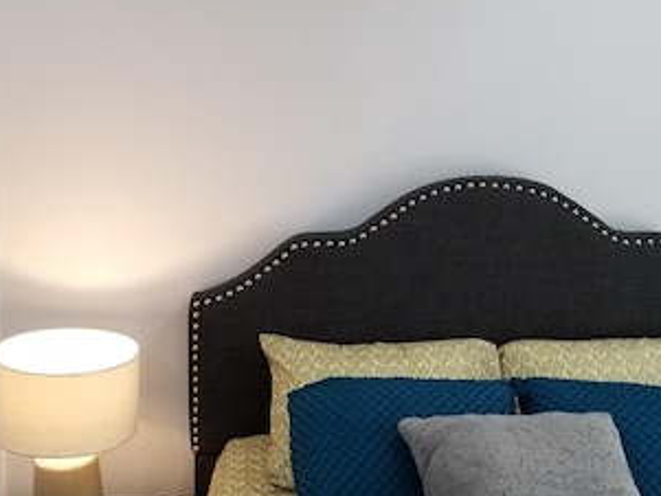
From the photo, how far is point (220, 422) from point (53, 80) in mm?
946

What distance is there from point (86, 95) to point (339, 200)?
26.4 inches

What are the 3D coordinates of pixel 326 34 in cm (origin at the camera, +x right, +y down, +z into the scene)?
(-1, -53, 258)

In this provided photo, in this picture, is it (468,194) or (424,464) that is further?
(468,194)

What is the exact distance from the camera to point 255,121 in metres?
2.62

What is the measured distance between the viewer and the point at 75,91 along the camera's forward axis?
2594 millimetres

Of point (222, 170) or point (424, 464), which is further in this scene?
point (222, 170)

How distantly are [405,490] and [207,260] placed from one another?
2.71 feet

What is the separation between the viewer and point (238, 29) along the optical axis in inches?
101

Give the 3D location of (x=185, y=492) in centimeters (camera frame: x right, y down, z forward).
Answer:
(-39, 66, 283)

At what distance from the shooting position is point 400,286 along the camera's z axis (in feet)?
8.69

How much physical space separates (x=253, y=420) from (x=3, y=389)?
649 mm

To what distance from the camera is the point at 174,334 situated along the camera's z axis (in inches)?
107

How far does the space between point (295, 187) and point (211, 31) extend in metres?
0.43

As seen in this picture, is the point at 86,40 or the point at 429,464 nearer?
the point at 429,464

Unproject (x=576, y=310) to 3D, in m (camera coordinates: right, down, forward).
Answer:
(0.64, 0.16, 2.68)

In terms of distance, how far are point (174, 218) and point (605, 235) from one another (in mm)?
1101

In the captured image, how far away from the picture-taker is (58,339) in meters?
2.58

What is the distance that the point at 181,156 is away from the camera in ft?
8.63

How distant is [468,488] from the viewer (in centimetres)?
204

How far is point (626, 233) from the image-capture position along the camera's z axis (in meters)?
2.66
